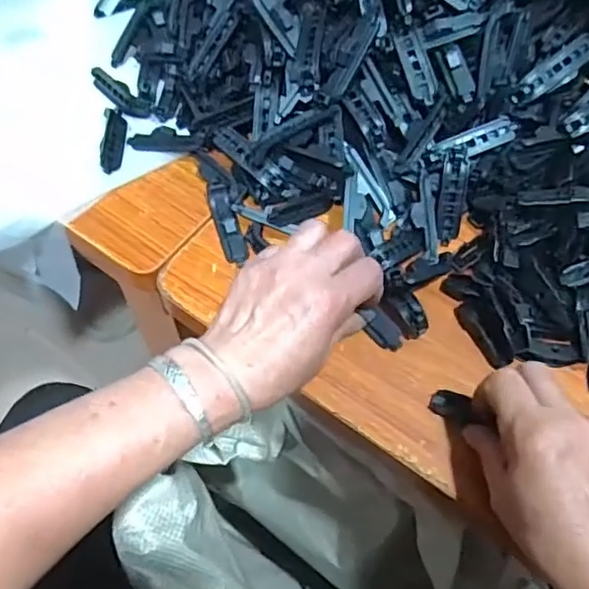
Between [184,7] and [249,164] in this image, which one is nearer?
[249,164]

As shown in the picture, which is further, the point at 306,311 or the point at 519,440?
the point at 306,311

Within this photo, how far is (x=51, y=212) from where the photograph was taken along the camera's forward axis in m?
0.482

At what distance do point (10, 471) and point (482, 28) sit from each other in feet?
1.361

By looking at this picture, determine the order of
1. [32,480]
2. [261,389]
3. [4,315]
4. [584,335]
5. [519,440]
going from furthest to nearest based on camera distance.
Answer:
1. [4,315]
2. [584,335]
3. [261,389]
4. [519,440]
5. [32,480]

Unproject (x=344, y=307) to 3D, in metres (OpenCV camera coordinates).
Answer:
(0.030, 0.008, 0.348)

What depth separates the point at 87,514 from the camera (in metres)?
0.297

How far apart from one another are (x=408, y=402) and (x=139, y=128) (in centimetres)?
32.7

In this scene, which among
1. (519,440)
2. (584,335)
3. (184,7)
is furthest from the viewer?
(184,7)

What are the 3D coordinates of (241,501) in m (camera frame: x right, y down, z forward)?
(-0.064, 0.248, 0.698)

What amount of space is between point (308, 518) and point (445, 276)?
0.338m

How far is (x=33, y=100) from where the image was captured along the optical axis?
0.504m

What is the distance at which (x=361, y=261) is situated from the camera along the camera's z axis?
37.3 centimetres

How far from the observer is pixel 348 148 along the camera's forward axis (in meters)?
0.449

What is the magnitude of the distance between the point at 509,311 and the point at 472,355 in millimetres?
41

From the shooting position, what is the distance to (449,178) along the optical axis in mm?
440

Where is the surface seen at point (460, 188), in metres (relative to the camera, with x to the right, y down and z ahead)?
(0.125, -0.080, 0.439)

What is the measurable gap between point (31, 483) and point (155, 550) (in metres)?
0.218

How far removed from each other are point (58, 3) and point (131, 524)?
1.542 ft

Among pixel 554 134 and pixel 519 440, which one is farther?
pixel 554 134

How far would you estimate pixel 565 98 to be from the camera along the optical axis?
46.1 centimetres

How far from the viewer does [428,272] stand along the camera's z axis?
432 millimetres

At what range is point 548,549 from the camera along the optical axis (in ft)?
0.968
